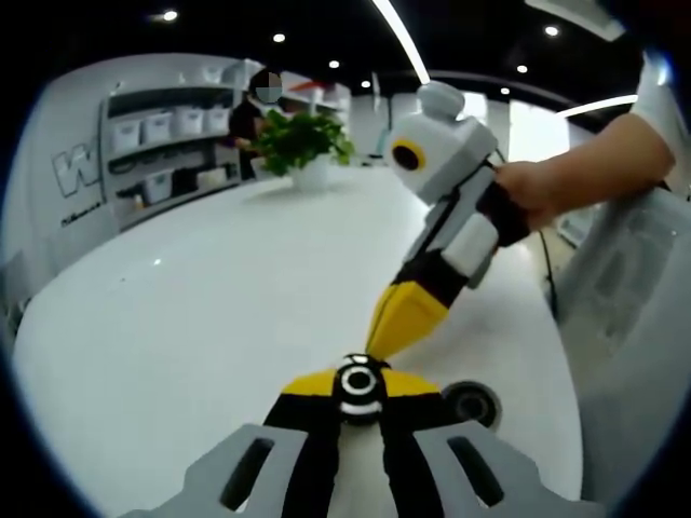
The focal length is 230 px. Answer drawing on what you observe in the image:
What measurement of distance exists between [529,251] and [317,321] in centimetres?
36.1

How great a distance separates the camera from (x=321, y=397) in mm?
80

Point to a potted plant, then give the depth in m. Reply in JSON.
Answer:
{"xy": [302, 141], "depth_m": 0.626}

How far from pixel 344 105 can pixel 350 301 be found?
4977 mm

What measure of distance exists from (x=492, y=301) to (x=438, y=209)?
0.391 ft

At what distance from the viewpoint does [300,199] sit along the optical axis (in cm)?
64.9

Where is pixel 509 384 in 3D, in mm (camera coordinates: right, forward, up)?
(111, 120, -85)

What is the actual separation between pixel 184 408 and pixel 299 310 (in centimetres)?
13.5

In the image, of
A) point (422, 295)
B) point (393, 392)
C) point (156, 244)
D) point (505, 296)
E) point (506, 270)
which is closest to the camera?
point (393, 392)

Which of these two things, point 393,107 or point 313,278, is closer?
point 313,278

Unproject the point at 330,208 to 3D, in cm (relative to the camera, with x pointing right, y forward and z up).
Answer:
(-5.2, 52.7, 13.3)

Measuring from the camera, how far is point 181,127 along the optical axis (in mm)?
1304

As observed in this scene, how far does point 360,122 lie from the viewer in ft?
14.700

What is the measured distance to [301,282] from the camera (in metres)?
0.248

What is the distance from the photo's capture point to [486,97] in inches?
131.60

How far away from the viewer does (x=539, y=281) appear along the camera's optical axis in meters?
0.231

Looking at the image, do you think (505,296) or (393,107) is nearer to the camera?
(505,296)

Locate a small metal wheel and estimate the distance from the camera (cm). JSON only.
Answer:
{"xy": [358, 386], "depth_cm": 11.4}

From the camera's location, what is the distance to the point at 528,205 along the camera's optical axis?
0.135 m
